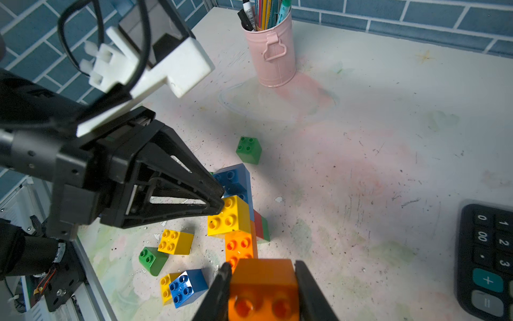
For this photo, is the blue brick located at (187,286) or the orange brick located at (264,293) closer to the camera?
the orange brick
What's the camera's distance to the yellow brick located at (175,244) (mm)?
approximately 282 millimetres
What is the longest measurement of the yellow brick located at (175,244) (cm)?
approximately 4.8 centimetres
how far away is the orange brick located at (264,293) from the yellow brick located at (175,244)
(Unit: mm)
approximately 256 millimetres
